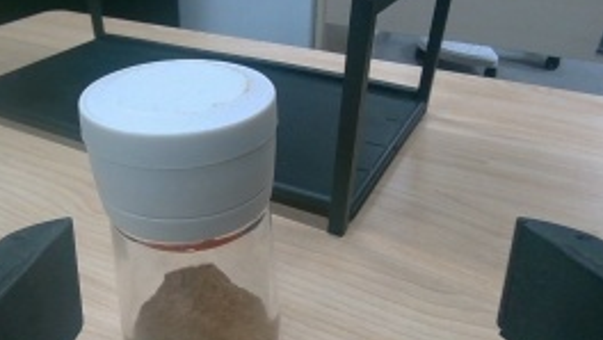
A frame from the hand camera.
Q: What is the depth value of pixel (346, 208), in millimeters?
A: Maybe 308 mm.
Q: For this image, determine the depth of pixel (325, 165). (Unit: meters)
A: Roughly 0.380 m from the viewpoint.
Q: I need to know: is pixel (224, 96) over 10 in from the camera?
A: nope
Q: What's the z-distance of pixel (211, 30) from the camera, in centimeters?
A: Close to 203.6 cm.
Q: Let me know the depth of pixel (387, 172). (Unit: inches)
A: 15.4 in, roughly.
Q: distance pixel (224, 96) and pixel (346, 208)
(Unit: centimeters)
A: 18.0 cm or so.
